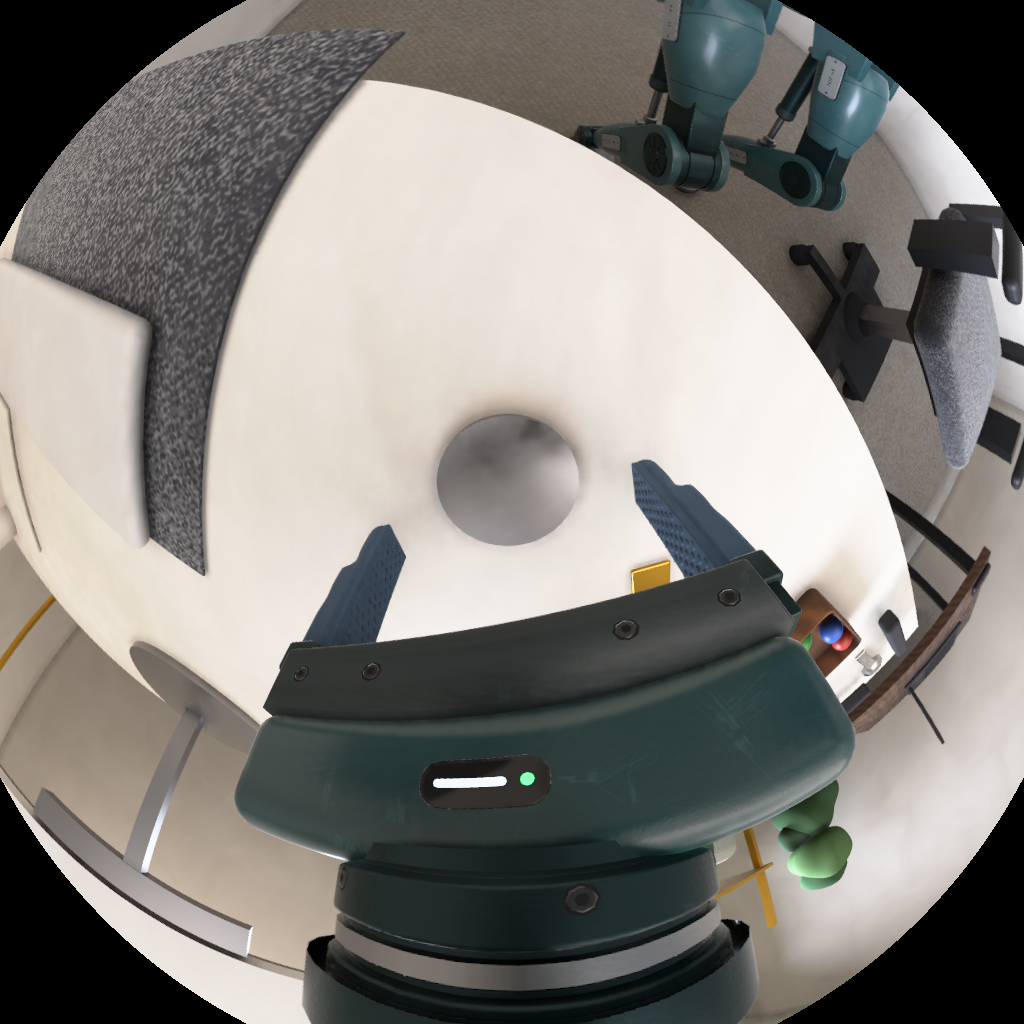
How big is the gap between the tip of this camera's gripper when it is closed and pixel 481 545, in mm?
41

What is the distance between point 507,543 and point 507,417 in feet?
0.216

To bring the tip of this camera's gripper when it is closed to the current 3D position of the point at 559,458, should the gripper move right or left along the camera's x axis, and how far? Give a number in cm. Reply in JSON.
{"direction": "right", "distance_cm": 2.2}

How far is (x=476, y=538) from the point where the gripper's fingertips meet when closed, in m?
0.034

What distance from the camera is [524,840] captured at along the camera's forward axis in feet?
0.097

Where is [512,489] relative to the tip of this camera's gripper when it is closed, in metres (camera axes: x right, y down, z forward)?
(0.001, -0.011, 0.012)

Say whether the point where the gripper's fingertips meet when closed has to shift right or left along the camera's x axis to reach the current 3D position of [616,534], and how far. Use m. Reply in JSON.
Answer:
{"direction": "right", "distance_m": 0.058}

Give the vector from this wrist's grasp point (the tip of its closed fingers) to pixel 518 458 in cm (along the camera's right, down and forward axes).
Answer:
(0.3, -2.5, 0.5)

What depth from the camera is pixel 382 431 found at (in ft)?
0.505

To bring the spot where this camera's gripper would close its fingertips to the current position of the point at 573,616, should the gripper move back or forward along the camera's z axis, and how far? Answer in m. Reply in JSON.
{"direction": "back", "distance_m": 0.090}

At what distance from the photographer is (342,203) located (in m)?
0.099

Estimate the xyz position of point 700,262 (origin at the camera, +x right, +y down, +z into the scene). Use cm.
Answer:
(8.7, -11.6, 11.5)

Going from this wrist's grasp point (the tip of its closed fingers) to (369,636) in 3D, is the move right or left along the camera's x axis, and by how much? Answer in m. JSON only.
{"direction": "left", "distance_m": 0.051}

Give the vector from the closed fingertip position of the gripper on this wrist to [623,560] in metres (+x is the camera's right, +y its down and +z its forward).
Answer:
(0.065, 0.028, 0.041)

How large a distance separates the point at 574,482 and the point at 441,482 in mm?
63

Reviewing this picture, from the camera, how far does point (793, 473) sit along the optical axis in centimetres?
16.7

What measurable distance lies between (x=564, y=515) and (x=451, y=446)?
6.5 centimetres

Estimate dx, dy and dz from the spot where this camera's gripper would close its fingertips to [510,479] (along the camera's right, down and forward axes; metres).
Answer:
(0.000, -0.016, 0.010)

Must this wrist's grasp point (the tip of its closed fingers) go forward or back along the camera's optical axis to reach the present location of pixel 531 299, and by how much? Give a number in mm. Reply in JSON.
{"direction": "back", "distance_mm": 25}

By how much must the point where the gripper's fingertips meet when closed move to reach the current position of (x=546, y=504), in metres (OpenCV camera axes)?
(0.017, -0.004, 0.016)
